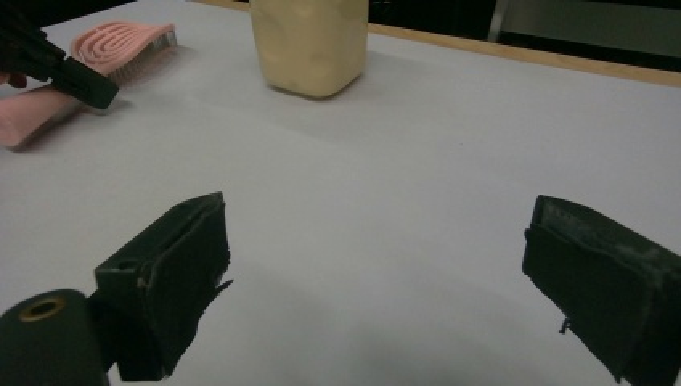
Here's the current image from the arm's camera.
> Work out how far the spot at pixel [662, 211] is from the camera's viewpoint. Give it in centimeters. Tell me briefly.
The camera sees the spot at pixel [662, 211] at a depth of 20.4 cm.
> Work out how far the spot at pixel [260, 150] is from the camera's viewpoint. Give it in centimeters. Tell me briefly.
The camera sees the spot at pixel [260, 150] at a depth of 26.0 cm.
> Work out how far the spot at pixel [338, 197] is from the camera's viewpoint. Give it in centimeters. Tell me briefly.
The camera sees the spot at pixel [338, 197] at a depth of 22.1 cm.
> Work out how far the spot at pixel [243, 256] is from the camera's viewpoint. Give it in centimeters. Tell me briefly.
The camera sees the spot at pixel [243, 256] at a depth of 18.9 cm.
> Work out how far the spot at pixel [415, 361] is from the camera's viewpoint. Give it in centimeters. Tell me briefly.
The camera sees the spot at pixel [415, 361] at a depth of 14.7 cm.
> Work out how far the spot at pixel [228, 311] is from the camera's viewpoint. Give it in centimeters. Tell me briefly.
The camera sees the spot at pixel [228, 311] at a depth of 16.5 cm.
